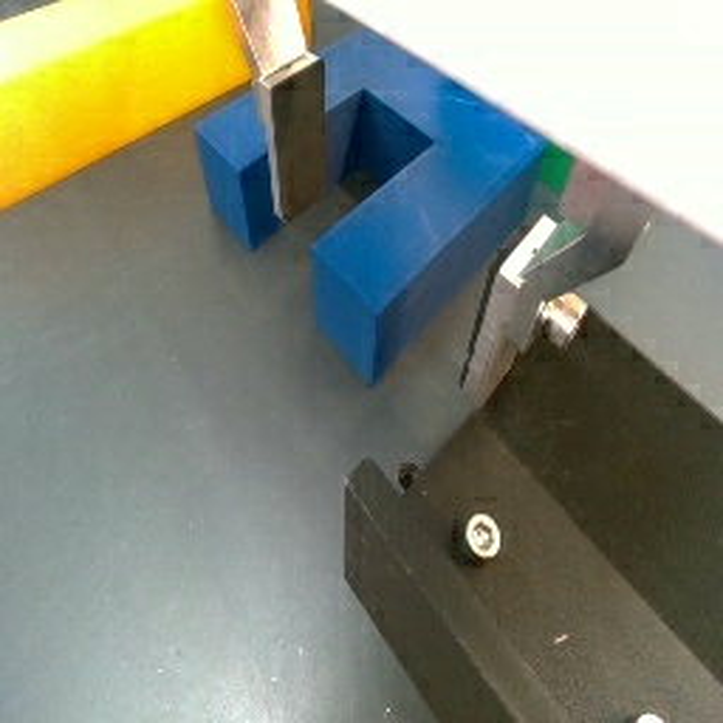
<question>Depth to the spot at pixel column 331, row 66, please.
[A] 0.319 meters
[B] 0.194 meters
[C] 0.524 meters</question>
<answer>[B]</answer>
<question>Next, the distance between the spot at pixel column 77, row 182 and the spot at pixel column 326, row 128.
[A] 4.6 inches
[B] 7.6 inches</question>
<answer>[A]</answer>
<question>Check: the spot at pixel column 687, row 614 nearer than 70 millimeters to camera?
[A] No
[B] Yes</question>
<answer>[A]</answer>
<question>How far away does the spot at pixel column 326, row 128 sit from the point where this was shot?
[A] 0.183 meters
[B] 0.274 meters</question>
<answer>[A]</answer>
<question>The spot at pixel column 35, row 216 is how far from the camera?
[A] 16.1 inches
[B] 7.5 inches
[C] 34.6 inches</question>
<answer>[B]</answer>
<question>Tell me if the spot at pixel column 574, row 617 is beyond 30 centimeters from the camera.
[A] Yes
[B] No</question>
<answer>[B]</answer>
